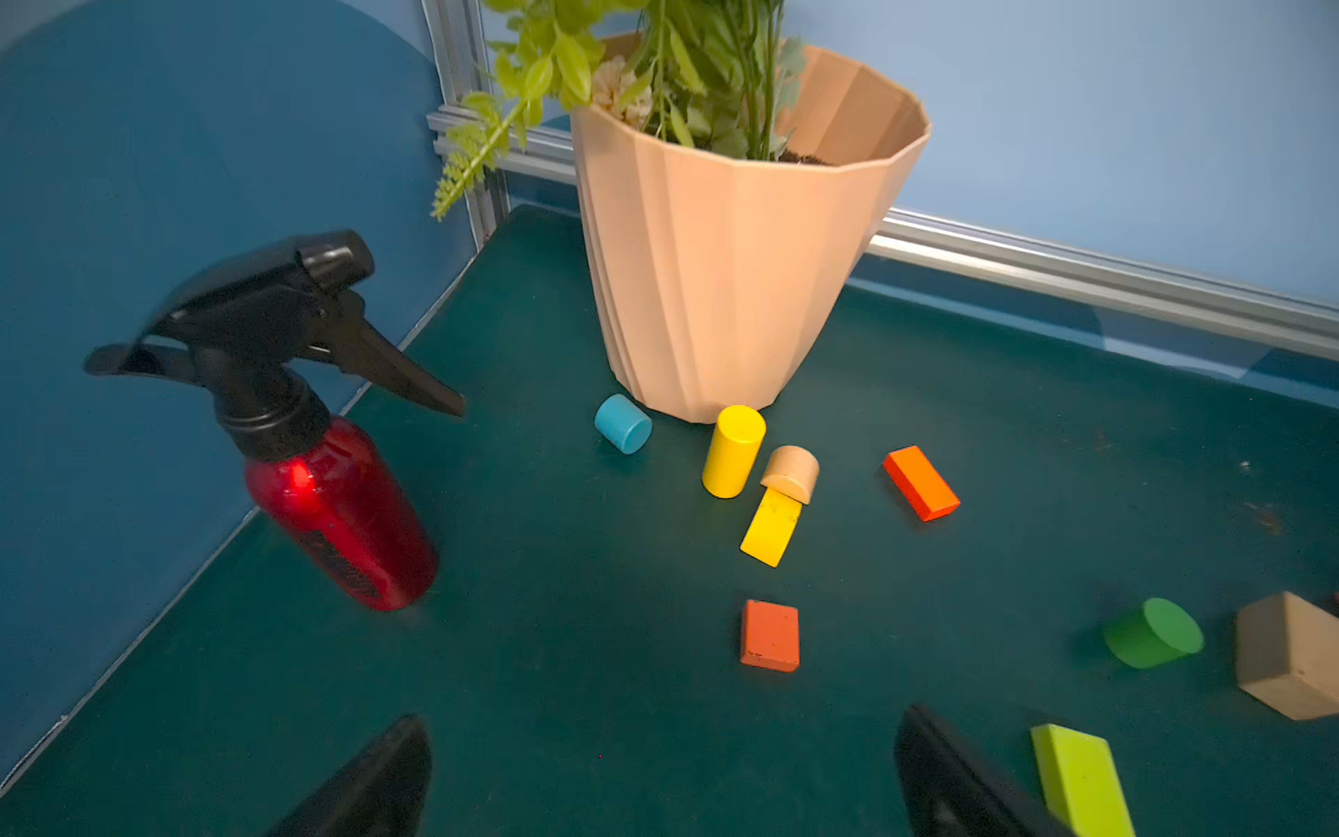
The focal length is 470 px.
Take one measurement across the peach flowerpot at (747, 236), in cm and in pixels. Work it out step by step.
Real size ~ 17.0 cm
Edges: (593, 279), (894, 197)
Size in pixels = sqrt((894 - 593)**2 + (279 - 197)**2) = 312 px
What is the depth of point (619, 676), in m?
0.249
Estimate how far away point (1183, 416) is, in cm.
40.9
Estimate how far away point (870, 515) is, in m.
0.320
